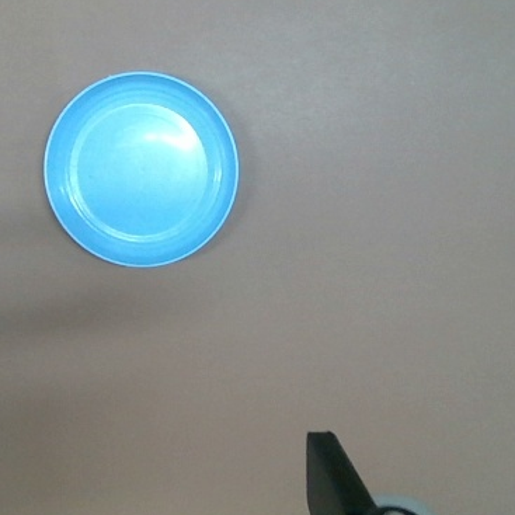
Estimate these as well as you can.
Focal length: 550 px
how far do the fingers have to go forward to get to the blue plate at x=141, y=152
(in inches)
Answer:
Looks like 16 inches.
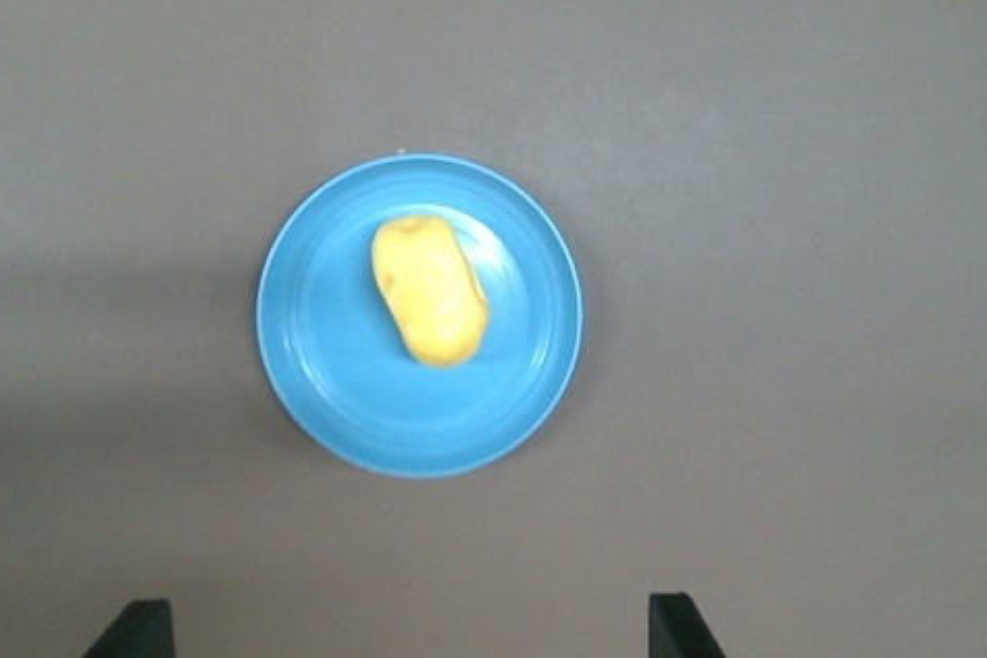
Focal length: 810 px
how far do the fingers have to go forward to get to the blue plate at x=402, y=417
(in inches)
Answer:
Looks like 14 inches.
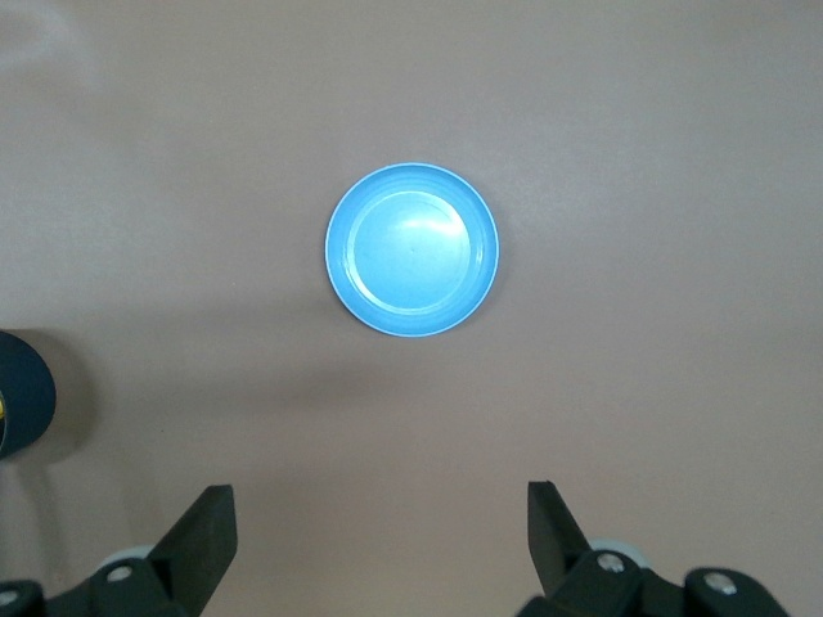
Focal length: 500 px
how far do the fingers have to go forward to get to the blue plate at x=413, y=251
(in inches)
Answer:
Looks like 17 inches.
